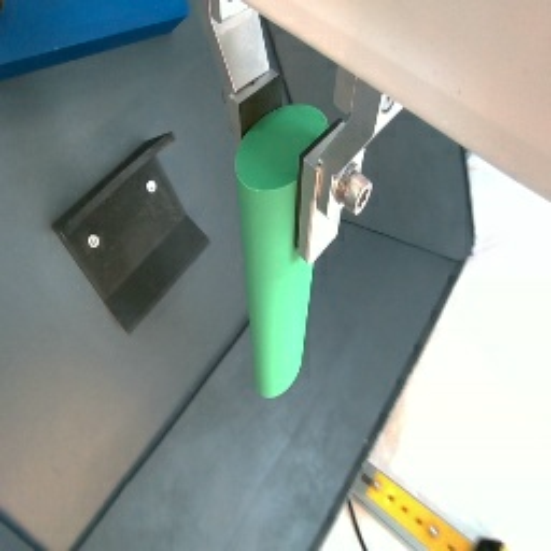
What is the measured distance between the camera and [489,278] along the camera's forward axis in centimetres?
60.3

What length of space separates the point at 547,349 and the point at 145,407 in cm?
57.0

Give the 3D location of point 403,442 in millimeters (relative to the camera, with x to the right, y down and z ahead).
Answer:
(212, 198, 528)

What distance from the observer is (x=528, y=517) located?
1.301 ft

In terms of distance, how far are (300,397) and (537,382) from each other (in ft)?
1.104

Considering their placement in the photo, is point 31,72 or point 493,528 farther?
point 493,528

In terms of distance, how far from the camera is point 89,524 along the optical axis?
0.383 meters

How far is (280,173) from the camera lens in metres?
0.118

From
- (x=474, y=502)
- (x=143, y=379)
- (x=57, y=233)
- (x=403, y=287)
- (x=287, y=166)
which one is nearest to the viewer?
(x=287, y=166)

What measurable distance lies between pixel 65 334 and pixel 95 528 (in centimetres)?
17.5

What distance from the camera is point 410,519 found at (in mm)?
425

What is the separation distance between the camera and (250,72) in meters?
0.131

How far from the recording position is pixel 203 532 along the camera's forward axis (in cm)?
39.3

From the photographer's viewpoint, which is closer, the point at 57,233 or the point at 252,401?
the point at 57,233

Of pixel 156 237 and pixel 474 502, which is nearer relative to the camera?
pixel 156 237

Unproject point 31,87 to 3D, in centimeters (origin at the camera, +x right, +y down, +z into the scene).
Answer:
(-22.1, -13.1, 30.8)

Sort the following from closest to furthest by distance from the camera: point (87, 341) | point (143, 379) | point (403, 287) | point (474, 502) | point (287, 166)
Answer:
point (287, 166) → point (87, 341) → point (143, 379) → point (474, 502) → point (403, 287)

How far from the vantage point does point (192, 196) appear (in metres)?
0.418

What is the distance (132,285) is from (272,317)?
252 mm

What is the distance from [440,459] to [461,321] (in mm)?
184

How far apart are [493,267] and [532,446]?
26.6 cm

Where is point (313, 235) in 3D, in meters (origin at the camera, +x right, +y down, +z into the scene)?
(0.016, -0.011, 0.121)

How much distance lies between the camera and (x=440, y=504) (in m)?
0.460
